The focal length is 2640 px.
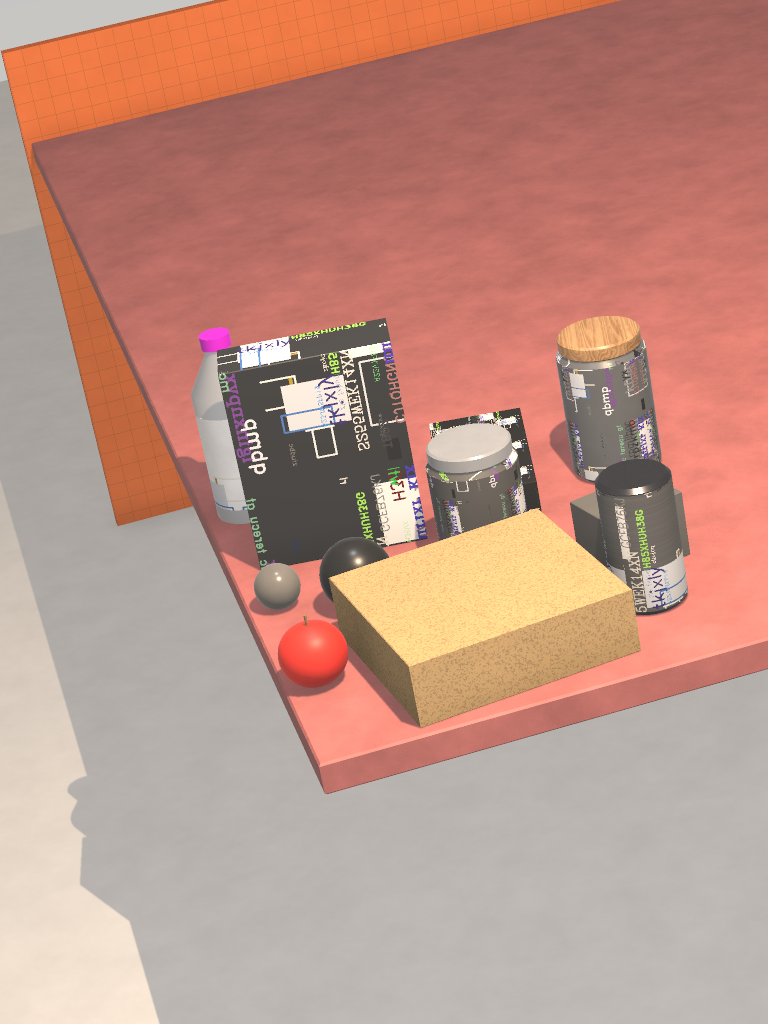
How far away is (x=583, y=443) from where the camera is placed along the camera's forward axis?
2508 millimetres

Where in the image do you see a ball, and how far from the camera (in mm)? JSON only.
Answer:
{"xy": [277, 586], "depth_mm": 2380}

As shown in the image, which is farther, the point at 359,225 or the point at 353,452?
the point at 359,225

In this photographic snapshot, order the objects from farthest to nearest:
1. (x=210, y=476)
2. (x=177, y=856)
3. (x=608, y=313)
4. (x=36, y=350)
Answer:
(x=36, y=350), (x=177, y=856), (x=608, y=313), (x=210, y=476)

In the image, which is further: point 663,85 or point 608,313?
point 663,85

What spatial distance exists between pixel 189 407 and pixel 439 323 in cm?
30.6

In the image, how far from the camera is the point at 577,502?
2352 mm

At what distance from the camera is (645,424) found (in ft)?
8.20

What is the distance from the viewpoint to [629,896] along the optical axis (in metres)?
3.02

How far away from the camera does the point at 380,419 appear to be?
2428 millimetres

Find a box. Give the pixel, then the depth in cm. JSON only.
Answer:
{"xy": [484, 616], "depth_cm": 219.8}

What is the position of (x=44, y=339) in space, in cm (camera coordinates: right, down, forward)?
(-64.2, -32.6, 498.4)

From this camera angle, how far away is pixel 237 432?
242.3 centimetres

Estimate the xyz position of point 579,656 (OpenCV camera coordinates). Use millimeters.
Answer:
(163, 121, 2201)

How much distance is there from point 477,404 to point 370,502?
12.66 inches

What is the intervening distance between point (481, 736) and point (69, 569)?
196.9cm

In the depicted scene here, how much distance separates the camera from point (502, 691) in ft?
7.17

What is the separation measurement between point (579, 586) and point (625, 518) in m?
0.07

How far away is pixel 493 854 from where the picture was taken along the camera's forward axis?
314.3 cm
